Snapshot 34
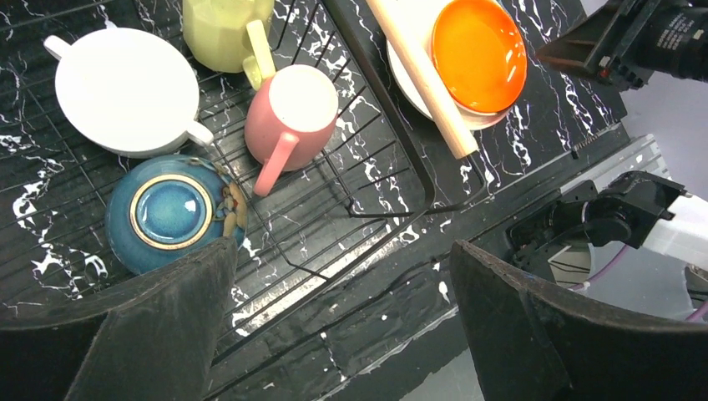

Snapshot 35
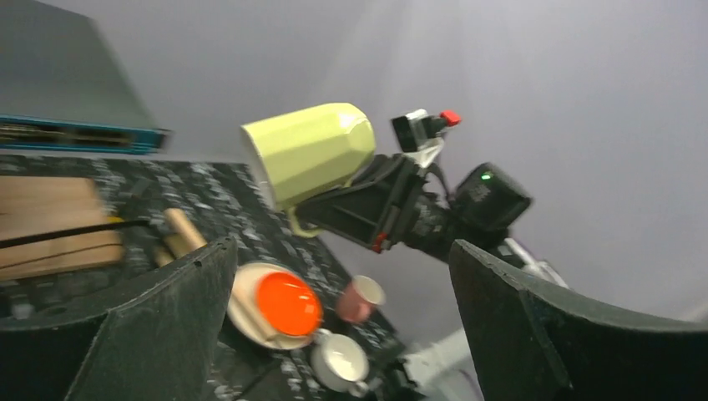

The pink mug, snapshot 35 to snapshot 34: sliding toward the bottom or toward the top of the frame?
toward the top

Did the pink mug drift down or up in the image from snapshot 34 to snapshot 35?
down

